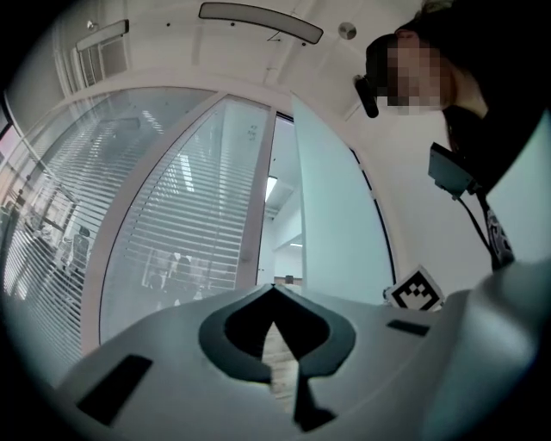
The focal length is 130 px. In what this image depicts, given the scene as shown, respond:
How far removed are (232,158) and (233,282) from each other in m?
0.474

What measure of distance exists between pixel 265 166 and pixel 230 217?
28.8cm

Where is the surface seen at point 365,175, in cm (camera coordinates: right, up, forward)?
(81.4, 40.5, 100.2)

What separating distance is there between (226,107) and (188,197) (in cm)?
76.3

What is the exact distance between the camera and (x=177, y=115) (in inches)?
19.78

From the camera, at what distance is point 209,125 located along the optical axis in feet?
1.798

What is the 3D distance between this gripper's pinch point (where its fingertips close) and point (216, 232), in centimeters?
31.1

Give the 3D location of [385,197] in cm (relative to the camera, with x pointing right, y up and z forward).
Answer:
(97.2, 19.9, 94.0)

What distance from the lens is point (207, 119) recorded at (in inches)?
22.28

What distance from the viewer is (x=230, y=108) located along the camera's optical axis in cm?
68.7

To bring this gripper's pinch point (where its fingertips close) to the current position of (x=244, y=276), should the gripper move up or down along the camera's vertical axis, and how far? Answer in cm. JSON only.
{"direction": "down", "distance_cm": 10.2}

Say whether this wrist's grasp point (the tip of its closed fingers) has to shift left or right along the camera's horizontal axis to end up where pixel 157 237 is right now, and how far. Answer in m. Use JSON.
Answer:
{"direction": "left", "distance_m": 0.340}

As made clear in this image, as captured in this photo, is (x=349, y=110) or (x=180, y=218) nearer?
(x=180, y=218)

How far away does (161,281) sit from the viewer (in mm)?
254

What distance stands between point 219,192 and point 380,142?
1.779 meters

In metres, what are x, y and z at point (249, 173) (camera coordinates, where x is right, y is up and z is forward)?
(-0.104, 0.187, 0.499)

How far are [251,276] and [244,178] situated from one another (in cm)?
35.2

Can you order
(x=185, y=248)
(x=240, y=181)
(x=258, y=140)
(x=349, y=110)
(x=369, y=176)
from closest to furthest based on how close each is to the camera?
(x=185, y=248) → (x=240, y=181) → (x=258, y=140) → (x=369, y=176) → (x=349, y=110)

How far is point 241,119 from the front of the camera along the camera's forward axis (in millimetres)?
666

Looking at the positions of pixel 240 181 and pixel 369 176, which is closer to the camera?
pixel 240 181

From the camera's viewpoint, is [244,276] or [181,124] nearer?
[244,276]

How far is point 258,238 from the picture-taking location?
1.300 ft

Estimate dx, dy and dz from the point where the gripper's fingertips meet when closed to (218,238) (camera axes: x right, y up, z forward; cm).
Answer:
(-17.4, 0.1, 24.9)

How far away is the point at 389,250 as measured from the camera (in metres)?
0.702

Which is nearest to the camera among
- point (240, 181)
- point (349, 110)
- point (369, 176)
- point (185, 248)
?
point (185, 248)

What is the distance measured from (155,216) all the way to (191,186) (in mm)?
152

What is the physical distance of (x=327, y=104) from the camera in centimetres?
176.4
